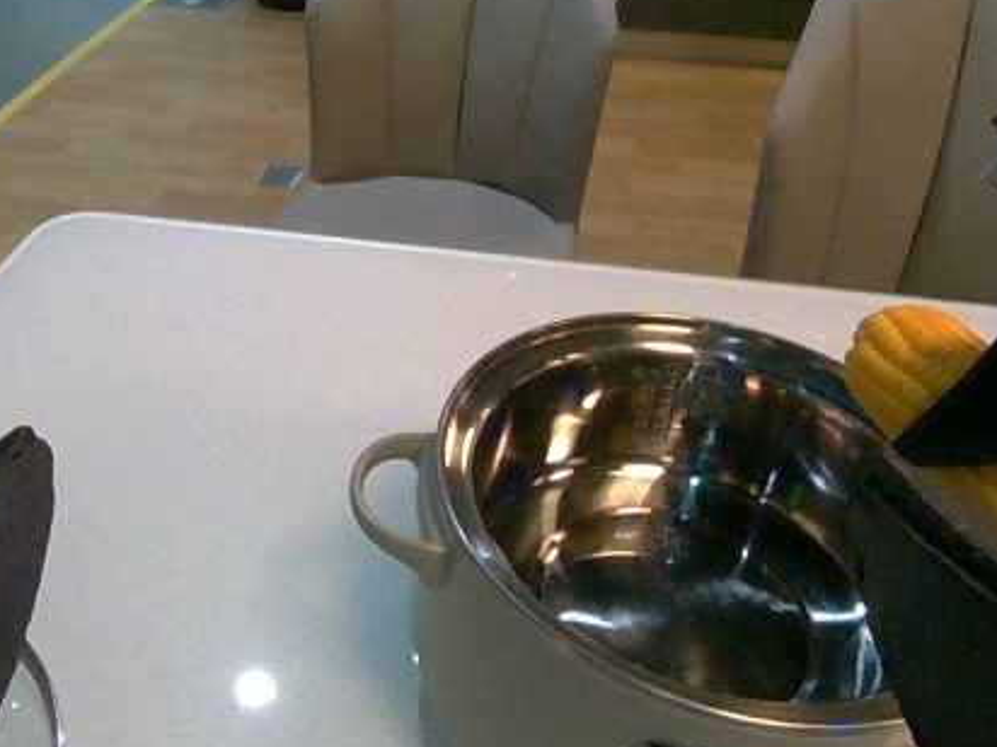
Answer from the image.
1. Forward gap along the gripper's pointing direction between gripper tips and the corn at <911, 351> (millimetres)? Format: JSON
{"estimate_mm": 180}
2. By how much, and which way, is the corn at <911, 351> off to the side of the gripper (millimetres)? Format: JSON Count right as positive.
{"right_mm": 171}
